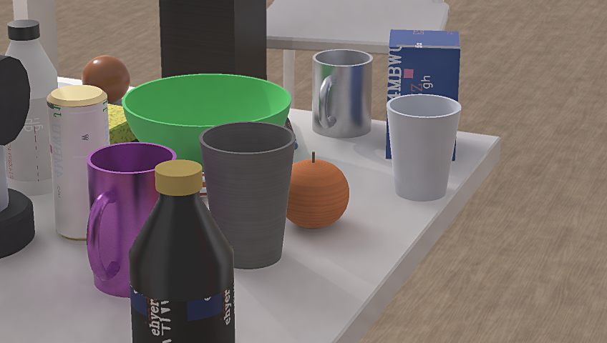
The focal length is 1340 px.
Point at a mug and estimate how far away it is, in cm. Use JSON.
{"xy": [342, 93], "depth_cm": 144.9}
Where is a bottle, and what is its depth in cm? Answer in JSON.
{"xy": [181, 266], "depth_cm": 83.9}
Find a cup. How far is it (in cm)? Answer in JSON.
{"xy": [249, 186], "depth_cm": 111.8}
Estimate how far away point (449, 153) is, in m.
1.290
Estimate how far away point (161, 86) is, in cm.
144.7
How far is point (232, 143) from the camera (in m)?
1.180
